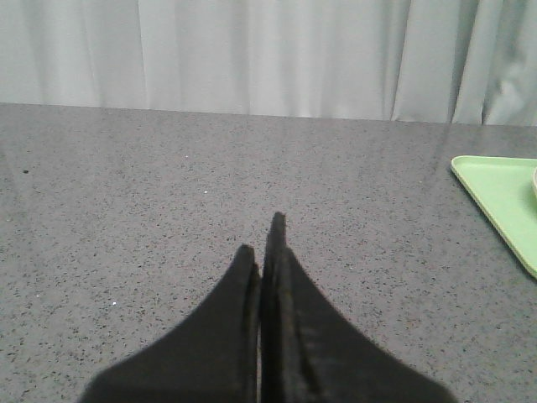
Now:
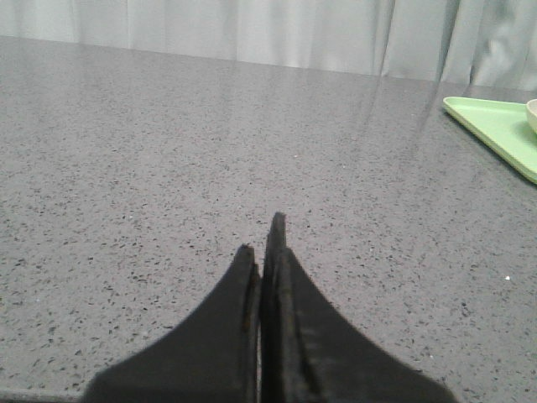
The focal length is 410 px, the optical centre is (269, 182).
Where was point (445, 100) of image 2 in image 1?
[452, 160]
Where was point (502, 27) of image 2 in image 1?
[513, 67]
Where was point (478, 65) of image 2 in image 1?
[490, 105]
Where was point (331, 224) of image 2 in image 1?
hidden
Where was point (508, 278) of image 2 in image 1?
out of view
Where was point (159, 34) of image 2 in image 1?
[175, 95]
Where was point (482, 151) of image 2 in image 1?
[486, 232]
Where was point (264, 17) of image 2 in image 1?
[274, 73]
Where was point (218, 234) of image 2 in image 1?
hidden
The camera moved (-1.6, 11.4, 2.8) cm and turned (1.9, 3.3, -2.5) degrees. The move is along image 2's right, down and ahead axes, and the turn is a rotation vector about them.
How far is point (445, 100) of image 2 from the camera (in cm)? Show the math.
Match in image 1: (452, 160)
Lens distortion: small
Corrected for the turn = (452, 160) rotated by (-1.9, -3.3, 2.5) degrees = (425, 181)
Shift in y = 181 - 100 = 81 px
Pixels from centre = 181 - 182 = -1 px
Depth = (focal length · move down - pixels from centre · move ahead) / shift = (410 · 11.4 - (-1) · 2.8) / 81 = (4674 - (-2.8)) / 81 = 4676.8 / 81 = 57.7 cm
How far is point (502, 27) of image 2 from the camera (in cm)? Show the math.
Match in image 1: (513, 67)
Lens distortion: small
Corrected for the turn = (513, 67) rotated by (-1.9, -3.3, 2.5) degrees = (484, 95)
Shift in y = 95 - 27 = 68 px
Pixels from centre = 95 - 182 = -87 px
Depth = (focal length · move down - pixels from centre · move ahead) / shift = (410 · 11.4 - (-87) · 2.8) / 68 = (4674 - (-243.6)) / 68 = 4917.6 / 68 = 72.3 cm
